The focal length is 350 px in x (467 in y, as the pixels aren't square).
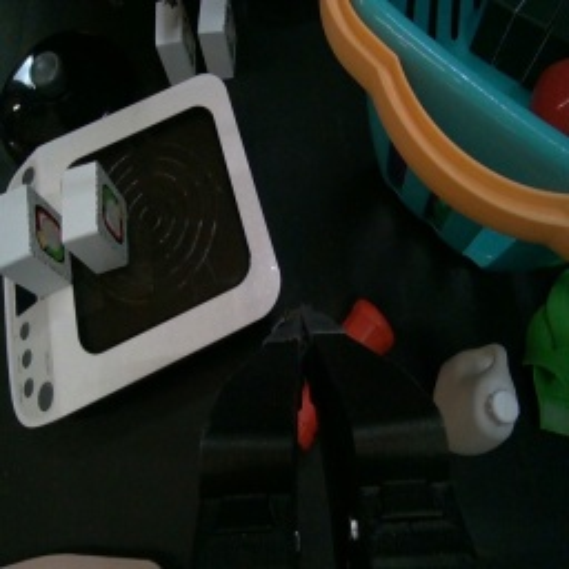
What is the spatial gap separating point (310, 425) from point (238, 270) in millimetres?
89

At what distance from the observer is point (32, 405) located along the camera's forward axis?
21.8 cm

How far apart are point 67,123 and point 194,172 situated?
5.10 inches

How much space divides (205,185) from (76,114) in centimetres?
13.8

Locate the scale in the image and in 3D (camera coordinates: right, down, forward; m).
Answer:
(138, 241), at (-0.106, -0.022, 0.249)

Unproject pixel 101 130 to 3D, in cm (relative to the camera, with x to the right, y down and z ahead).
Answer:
(-14.6, -9.0, 27.3)

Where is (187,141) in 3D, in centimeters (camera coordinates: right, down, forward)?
(-7.6, -8.2, 26.9)

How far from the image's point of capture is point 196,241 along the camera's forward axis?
0.24m

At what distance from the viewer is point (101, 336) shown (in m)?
0.23

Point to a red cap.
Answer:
(370,327)

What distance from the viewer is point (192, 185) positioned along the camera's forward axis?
0.26 metres

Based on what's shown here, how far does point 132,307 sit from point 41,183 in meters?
0.11

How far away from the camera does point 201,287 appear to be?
23.5 cm

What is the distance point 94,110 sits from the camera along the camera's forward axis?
0.30 m

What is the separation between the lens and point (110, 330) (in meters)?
0.23

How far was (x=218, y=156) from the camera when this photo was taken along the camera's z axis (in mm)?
261
